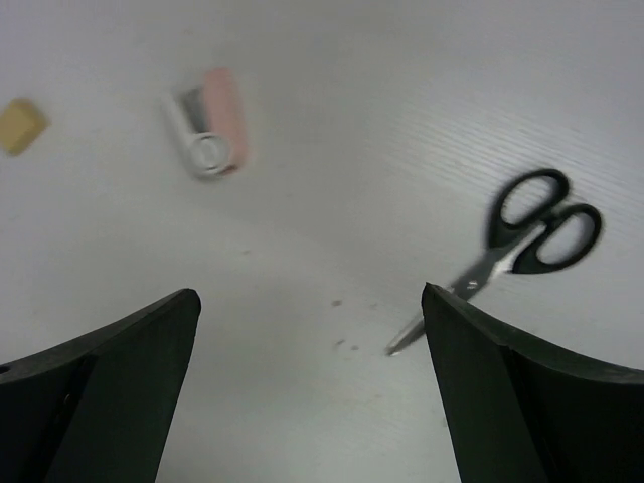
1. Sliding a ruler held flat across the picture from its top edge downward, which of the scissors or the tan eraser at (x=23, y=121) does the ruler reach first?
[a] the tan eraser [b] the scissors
[a] the tan eraser
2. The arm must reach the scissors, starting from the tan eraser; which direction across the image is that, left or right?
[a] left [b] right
[b] right
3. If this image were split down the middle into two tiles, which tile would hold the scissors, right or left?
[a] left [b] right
[b] right
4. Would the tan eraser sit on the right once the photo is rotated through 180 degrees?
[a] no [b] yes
[b] yes
